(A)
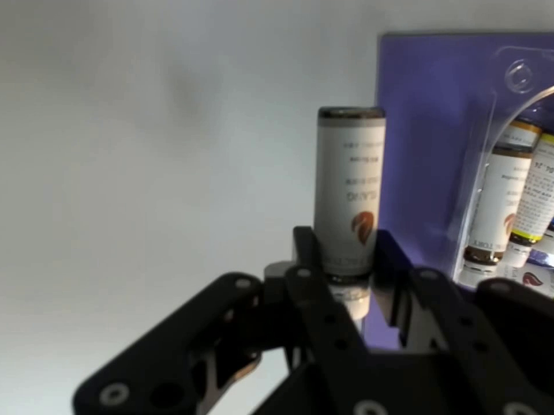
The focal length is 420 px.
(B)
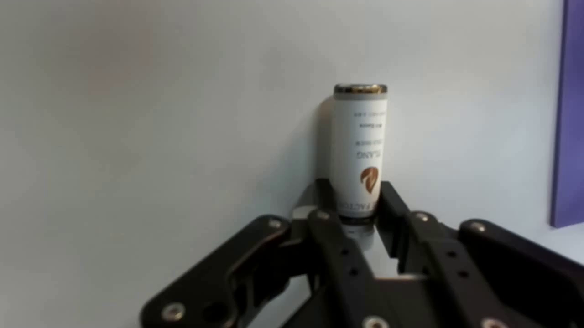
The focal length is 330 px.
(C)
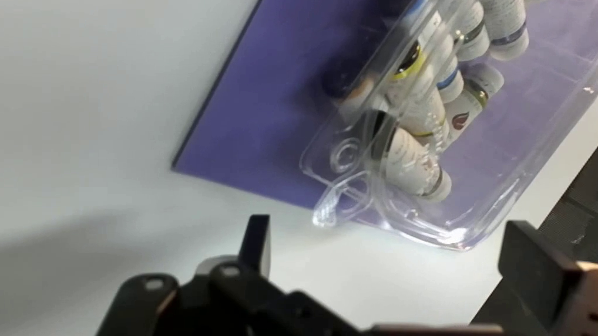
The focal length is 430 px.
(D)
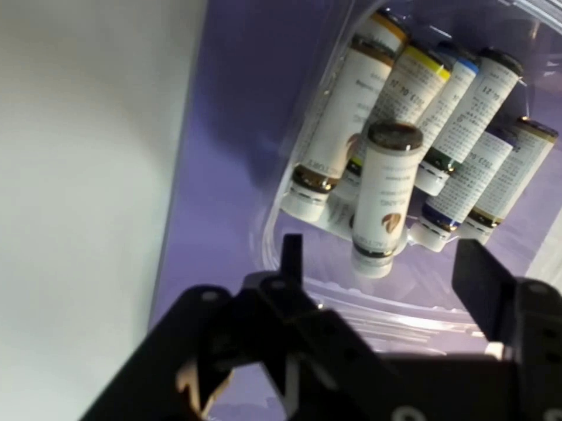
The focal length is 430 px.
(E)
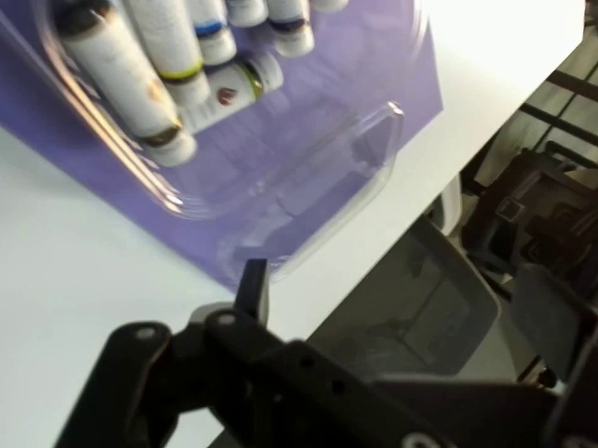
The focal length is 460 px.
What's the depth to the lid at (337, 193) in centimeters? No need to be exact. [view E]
~41 centimetres
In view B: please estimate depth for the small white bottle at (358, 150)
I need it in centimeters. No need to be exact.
~14 centimetres
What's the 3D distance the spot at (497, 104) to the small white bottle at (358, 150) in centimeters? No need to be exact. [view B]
~9 centimetres
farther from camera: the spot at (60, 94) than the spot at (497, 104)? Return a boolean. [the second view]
false
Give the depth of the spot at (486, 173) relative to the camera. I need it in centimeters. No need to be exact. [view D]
~23 centimetres
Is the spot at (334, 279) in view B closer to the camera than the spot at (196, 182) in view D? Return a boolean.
true
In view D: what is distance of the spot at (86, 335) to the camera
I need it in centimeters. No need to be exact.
~25 centimetres
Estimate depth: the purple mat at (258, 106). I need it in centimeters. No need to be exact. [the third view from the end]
~20 centimetres
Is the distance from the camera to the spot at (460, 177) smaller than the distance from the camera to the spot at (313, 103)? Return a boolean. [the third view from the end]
false
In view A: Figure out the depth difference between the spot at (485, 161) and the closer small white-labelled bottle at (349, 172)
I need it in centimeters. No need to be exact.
~7 centimetres
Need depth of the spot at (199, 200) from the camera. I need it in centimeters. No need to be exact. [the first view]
~28 centimetres
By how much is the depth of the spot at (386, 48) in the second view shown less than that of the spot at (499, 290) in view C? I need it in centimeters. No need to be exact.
44 centimetres
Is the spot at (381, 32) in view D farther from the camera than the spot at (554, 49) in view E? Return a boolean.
false
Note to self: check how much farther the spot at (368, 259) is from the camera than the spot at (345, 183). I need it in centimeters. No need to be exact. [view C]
~16 centimetres
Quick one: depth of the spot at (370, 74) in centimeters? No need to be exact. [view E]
~34 centimetres
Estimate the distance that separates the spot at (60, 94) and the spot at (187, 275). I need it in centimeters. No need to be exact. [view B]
~11 centimetres
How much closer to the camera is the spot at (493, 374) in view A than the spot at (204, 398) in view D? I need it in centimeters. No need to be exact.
3 centimetres
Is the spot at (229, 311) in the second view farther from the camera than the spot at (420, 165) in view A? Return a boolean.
false
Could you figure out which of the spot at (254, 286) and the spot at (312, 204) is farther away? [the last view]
the spot at (312, 204)
